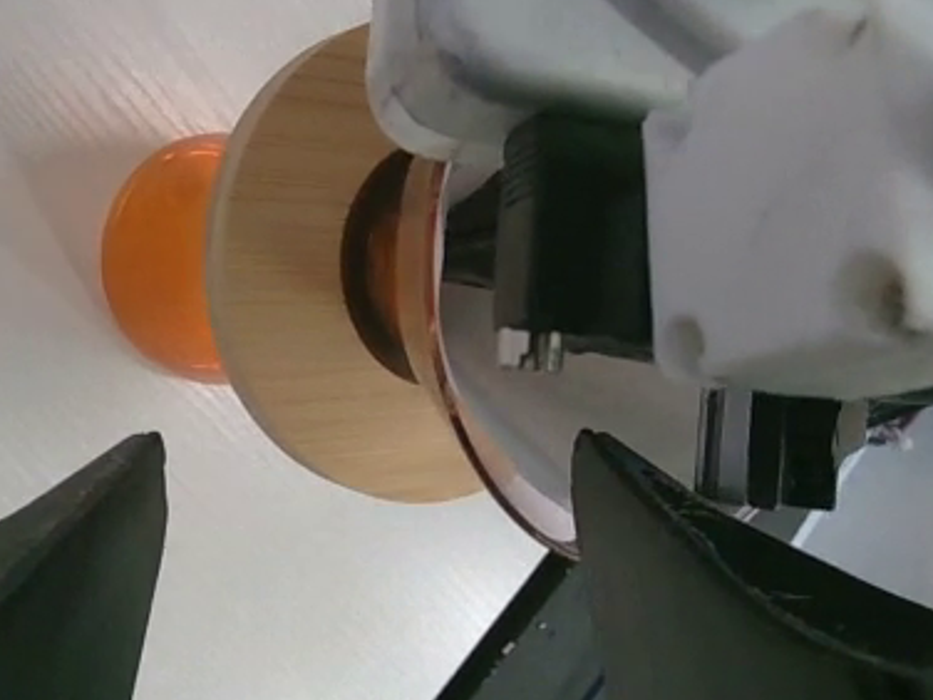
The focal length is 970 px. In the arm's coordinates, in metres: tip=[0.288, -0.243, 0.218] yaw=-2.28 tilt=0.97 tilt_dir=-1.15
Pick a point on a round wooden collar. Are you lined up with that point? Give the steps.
Round wooden collar: at (306, 142)
Going straight down, the gripper lands at: (44, 371)
Gap right in the image ≈ 0.029 m
Gap up in the image ≈ 0.060 m
Image right, in the arm's axes = (cos(yaw), sin(yaw)) = (cos(-2.28), sin(-2.28)) = (-0.651, -0.759)
Image up, in the arm's axes = (-sin(yaw), cos(yaw)) = (0.759, -0.651)
Move = gap right × image right + gap up × image up = 0.029 × (-0.651, -0.759) + 0.060 × (0.759, -0.651) = (0.027, -0.061) m
Goal = tip + move = (0.288, -0.243) + (0.027, -0.061) = (0.315, -0.304) m
Distance to move = √(0.027² + (-0.061)²) = 0.067 m
Lined up (within 0.02 m)? 0.067 ≥ 0.02, so no
